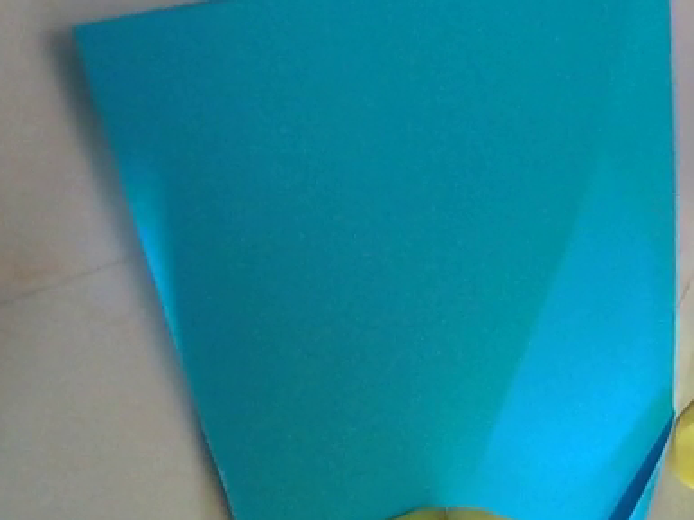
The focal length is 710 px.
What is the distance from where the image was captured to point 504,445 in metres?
0.101

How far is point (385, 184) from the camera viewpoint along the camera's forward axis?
0.253ft

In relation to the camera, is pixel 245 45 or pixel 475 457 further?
pixel 475 457

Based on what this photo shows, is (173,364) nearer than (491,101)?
Yes

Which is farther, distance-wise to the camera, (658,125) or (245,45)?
(658,125)

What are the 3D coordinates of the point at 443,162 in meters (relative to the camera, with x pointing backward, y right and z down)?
(-0.083, 0.011, -0.011)

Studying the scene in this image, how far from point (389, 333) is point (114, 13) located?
0.043 m

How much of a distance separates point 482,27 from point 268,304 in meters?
0.041

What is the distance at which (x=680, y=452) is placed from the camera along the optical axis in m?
0.145

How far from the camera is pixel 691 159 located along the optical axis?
129 mm

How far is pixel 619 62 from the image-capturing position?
0.339ft

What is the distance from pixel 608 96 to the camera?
0.103m

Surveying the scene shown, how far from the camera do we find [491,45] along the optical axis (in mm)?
84

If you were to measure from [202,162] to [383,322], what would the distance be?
29 millimetres

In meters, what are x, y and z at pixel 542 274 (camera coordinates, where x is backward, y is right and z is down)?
(-0.099, 0.028, 0.002)

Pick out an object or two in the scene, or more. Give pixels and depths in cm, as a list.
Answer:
- paper plane [400, 213]: 7.9 cm

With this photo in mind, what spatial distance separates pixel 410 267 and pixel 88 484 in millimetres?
40

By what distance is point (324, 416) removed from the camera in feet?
0.253
